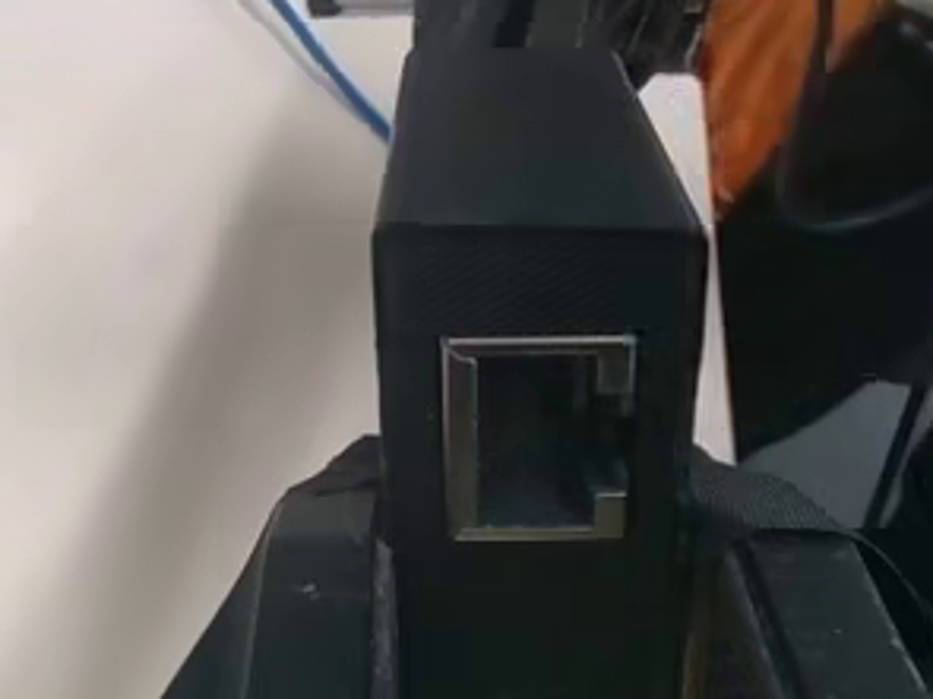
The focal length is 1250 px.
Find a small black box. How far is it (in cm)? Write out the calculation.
Position in the image: (539, 536)
Opposite edges: (387, 483), (678, 483)
Apparent size = 678 - 387 = 291 px
True size ≈ 1.8 cm
Distance = focal length × true size / apparent size = 1250 × 1.8 / 291 = 7.7 cm
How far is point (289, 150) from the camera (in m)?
0.433
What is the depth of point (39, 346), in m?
0.308
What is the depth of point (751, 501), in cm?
8.1
